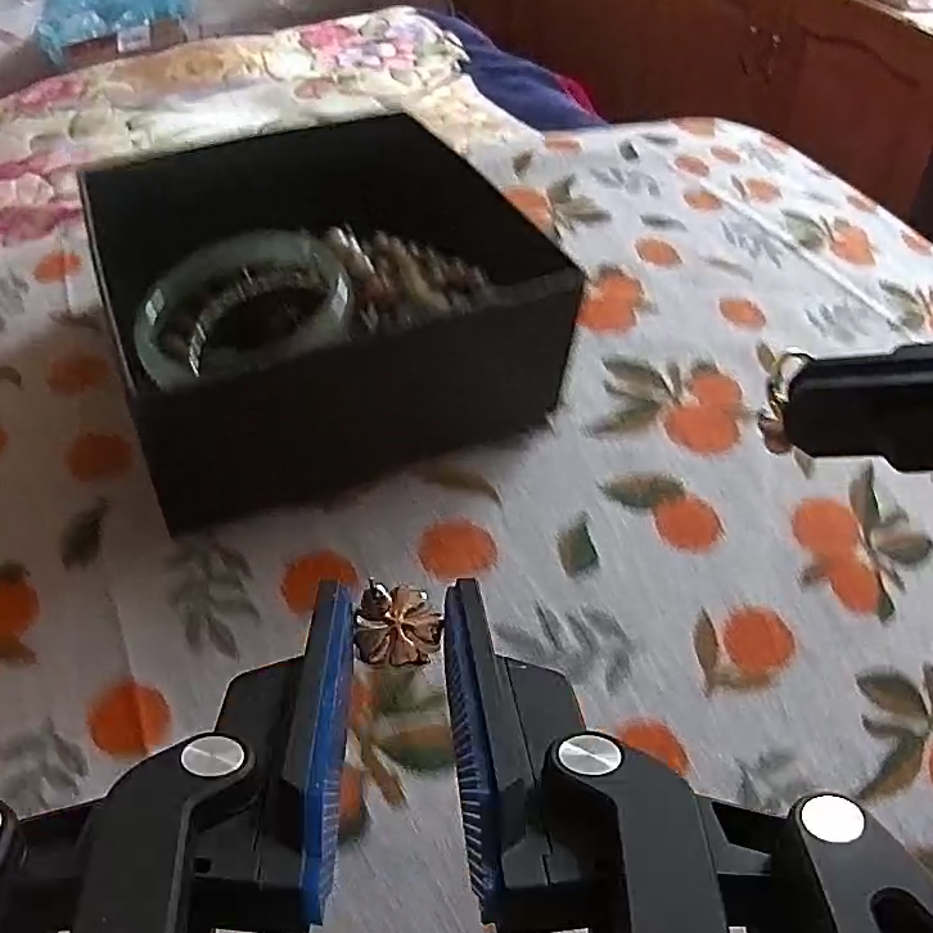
Question: To put the black box at (305, 429) dead centre, is aiming the camera a bit more to the right the correct fix?
Answer: No

Question: With x growing to the right, is centre_x minus the black box at (305, 429)'s x greater than zero?
Answer: Yes

